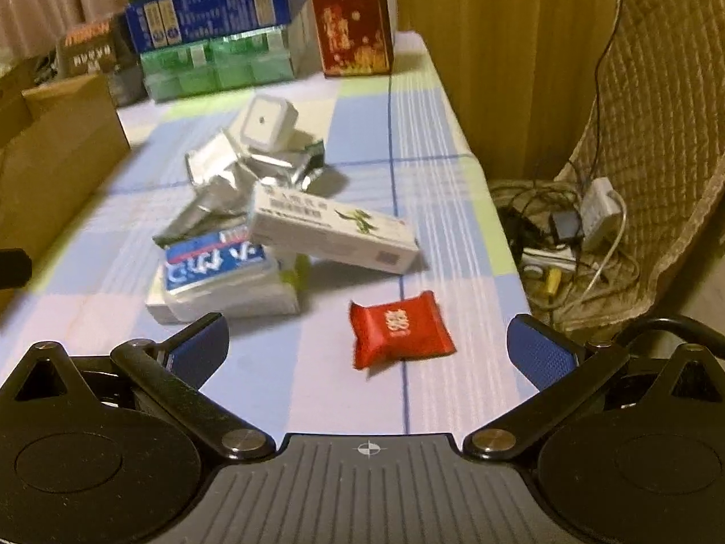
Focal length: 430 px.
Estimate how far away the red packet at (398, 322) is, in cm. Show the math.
Physical size ≈ 3.8 cm
Opposite edges: (395, 302), (405, 358)
Apparent size = √((405 - 395)² + (358 - 302)²) = 57 px
Distance = focal length × physical size / apparent size = 430 × 3.8 / 57 = 28.7 cm
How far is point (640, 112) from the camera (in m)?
0.660
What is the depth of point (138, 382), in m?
0.068
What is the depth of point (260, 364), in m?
0.285
